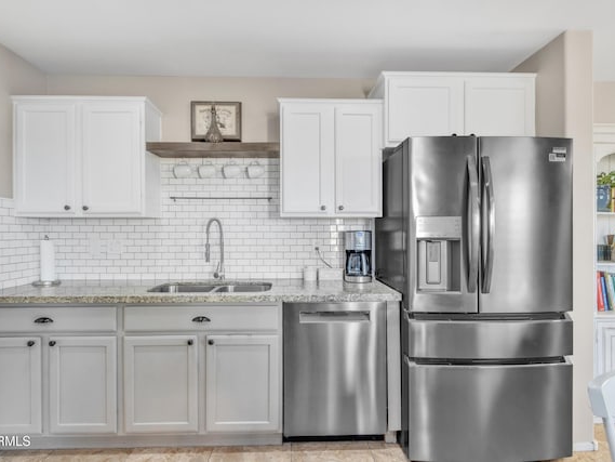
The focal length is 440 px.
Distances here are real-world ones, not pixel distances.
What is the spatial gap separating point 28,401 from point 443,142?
9.43 feet

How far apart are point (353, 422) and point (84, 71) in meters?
3.18

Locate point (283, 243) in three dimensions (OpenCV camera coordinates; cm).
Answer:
(-19, 10, 346)

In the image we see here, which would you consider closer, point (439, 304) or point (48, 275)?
point (439, 304)

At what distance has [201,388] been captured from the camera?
8.68ft

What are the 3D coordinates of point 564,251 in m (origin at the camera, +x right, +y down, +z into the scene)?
(1.46, 0.12, 2.52)

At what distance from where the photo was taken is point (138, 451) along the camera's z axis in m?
2.65

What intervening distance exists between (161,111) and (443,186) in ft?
7.33

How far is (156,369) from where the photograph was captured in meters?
2.63

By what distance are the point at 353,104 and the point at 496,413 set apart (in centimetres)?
213

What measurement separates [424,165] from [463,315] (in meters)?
0.89

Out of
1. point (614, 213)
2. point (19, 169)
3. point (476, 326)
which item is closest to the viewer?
point (476, 326)

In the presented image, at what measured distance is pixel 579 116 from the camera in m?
2.75

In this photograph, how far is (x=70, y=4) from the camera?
7.77 feet

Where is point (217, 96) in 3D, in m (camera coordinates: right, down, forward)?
(-0.71, -1.06, 3.44)

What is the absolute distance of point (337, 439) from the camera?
2789 millimetres

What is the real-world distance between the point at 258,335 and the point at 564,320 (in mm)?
1775

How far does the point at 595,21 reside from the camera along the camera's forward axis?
8.63ft

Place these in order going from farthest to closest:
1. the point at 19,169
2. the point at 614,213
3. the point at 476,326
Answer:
the point at 614,213 > the point at 19,169 > the point at 476,326

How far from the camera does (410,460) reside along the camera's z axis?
2.56m

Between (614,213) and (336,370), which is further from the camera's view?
(614,213)

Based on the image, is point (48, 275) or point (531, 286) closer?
point (531, 286)

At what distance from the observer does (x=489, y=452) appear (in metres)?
2.49
